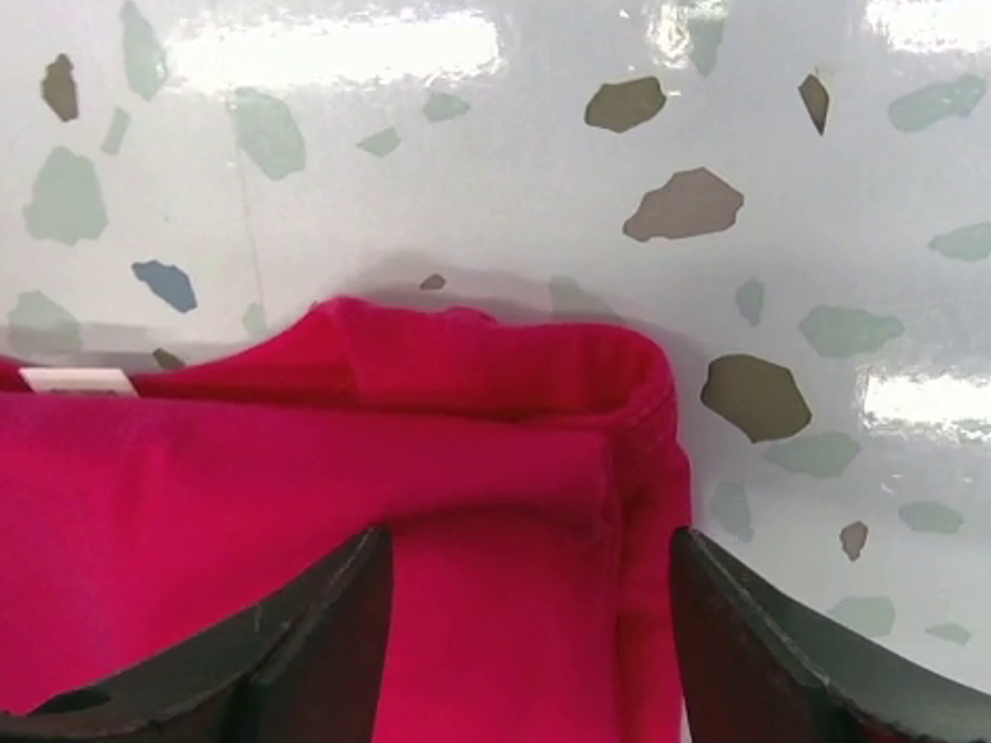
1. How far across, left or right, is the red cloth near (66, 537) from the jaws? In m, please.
0.10 left
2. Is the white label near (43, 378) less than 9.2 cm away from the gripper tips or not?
No.
